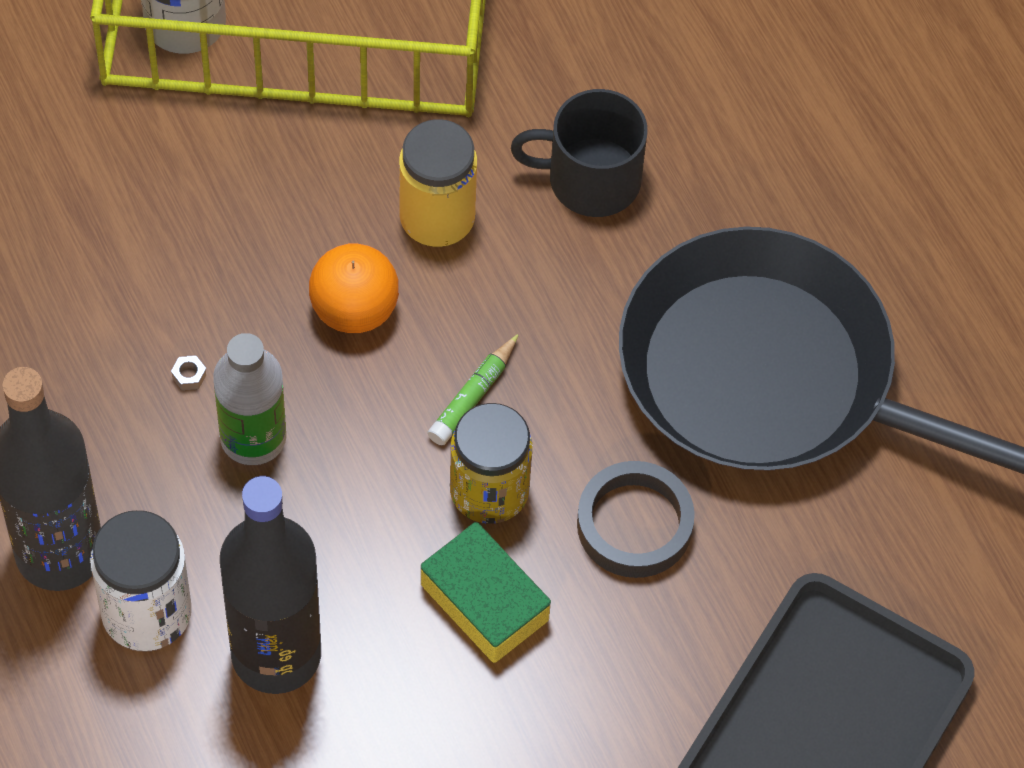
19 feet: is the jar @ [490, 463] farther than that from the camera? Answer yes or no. no
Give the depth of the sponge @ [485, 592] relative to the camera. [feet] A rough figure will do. Close to 9 feet.
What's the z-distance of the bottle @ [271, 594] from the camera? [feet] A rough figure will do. It's about 8 feet away.
